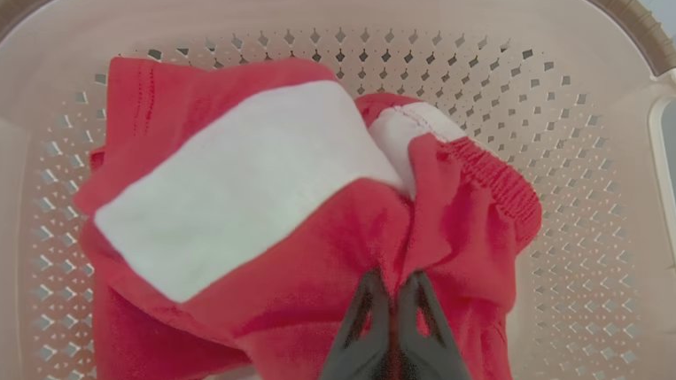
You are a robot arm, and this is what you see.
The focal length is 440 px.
<question>Looking at this photo, is the surface at (651, 175) or the surface at (232, 16) farther from where the picture was taken?</question>
<answer>The surface at (232, 16)</answer>
<question>Looking at this photo, what's the depth of the surface at (553, 62)?</question>
<answer>Approximately 18.9 centimeters</answer>
<question>If I'm looking through this camera, how far away is the surface at (166, 26)?</question>
<answer>Approximately 19.5 centimeters</answer>
